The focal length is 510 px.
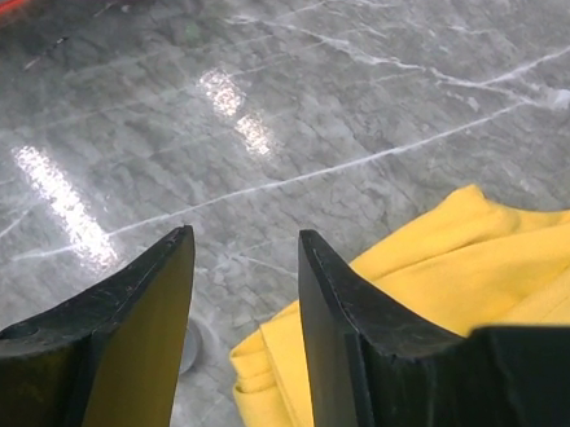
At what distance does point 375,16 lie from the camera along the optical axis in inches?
12.64

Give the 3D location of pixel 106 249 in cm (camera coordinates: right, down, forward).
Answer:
(-10.9, 2.2, 30.8)

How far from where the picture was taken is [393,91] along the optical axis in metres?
0.317

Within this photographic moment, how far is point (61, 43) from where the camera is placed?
12.50 inches

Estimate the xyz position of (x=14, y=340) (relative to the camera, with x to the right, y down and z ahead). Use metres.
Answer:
(-0.037, 0.018, 0.069)

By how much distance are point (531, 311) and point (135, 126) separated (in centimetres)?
24.8

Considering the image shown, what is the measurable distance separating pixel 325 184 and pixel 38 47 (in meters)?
0.207

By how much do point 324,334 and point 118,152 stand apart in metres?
0.257

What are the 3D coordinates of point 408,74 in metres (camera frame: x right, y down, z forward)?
(0.077, -0.088, 0.318)

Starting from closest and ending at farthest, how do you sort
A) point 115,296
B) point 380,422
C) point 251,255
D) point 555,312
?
point 380,422 < point 115,296 < point 555,312 < point 251,255

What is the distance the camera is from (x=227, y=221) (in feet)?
1.016

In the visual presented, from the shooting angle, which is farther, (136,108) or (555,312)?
(136,108)

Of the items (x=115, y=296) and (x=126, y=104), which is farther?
(x=126, y=104)

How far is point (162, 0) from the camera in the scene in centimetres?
32.0

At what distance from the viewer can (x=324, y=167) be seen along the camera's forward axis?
0.313 metres

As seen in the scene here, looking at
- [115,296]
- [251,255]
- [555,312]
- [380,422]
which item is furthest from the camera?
[251,255]

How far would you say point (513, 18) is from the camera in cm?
32.2

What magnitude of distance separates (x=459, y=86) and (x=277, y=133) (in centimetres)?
11.7

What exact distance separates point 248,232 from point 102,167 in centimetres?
9.9

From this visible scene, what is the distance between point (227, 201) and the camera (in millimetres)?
311

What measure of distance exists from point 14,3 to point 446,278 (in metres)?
0.322

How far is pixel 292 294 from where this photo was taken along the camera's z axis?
307mm

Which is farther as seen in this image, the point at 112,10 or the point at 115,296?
the point at 112,10
